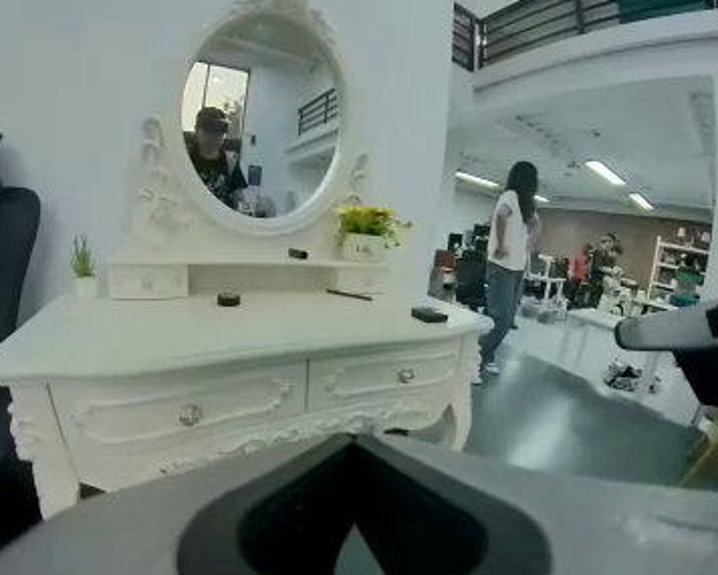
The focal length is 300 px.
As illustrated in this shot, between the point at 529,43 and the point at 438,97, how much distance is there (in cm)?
262.3

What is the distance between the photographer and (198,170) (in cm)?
68.1

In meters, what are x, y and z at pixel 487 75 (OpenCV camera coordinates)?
(1.316, -2.148, 2.610)

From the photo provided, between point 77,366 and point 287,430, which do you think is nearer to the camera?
point 77,366

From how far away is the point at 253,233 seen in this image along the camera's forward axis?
76.3 centimetres

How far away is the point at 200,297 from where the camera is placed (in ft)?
2.083

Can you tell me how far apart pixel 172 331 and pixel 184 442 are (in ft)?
0.575

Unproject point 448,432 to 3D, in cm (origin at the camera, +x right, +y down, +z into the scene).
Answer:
(25.4, 40.9, 79.7)

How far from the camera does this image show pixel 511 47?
2.539 meters

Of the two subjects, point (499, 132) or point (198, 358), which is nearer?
point (198, 358)

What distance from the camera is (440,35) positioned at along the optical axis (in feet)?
3.156

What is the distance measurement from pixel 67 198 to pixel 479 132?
4249 millimetres

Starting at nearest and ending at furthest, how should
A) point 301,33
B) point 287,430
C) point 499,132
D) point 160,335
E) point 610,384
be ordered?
point 160,335 → point 287,430 → point 301,33 → point 610,384 → point 499,132

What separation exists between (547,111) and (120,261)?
3.926m

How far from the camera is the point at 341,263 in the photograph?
2.619ft

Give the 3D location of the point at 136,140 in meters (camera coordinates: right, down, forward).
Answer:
(-0.523, -0.349, 0.576)

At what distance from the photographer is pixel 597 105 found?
208.1 centimetres

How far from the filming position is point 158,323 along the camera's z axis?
0.460m

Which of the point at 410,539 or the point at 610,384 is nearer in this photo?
the point at 410,539

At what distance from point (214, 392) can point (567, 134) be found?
4640mm

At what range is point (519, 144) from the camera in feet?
12.098

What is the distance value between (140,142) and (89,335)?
1.585ft

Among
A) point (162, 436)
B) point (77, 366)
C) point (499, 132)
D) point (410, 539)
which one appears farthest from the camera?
point (499, 132)
